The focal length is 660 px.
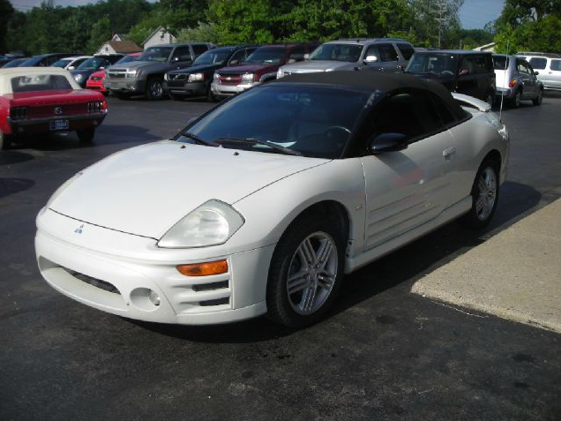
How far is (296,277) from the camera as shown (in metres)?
4.02

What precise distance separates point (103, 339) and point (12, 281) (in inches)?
55.6

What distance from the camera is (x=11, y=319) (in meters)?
4.32

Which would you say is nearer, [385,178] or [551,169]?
[385,178]

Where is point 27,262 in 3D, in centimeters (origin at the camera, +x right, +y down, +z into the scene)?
(-208, 43, 546)

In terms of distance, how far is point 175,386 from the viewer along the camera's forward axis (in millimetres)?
3452

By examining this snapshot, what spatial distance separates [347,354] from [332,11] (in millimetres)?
32794

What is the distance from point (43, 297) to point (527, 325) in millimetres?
3274

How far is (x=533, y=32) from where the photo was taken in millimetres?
38962

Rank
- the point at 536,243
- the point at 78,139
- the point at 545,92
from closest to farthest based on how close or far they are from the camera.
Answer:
the point at 536,243
the point at 78,139
the point at 545,92

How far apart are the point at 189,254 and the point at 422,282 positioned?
1.95 m

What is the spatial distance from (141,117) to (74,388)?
1399 cm

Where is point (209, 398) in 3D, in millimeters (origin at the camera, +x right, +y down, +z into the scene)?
(-357, 945, 3331)

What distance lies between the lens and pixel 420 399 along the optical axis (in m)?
3.32

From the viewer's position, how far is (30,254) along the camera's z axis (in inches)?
223

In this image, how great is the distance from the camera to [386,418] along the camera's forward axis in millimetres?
3145

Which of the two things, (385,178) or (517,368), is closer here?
(517,368)

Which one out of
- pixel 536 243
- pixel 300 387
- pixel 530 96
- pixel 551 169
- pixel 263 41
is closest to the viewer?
pixel 300 387

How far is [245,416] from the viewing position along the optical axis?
10.4 feet

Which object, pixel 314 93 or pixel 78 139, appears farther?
pixel 78 139

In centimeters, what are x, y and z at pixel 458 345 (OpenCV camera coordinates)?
(105, 80, 390)

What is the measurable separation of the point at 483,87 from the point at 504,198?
1090 centimetres

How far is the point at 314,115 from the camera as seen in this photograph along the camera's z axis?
15.9 feet
